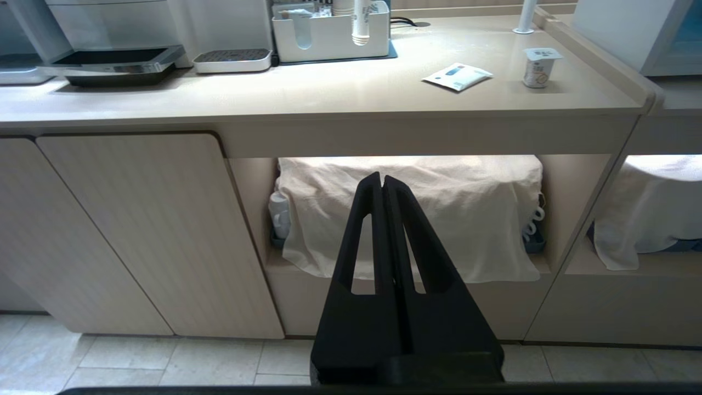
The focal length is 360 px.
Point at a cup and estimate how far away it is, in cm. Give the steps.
Pixel: (538, 67)
Endpoints: (541, 88), (543, 48)
Size in the image = √((543 - 541)² + (88 - 48)²) = 40 px
Real size ≈ 7.6 cm
Distance from the camera = focal length · real size / size in the image = 360 · 7.6 / 40 = 68.4 cm
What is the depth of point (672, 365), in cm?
114.9
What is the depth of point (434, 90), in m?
0.728
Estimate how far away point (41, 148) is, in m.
0.772
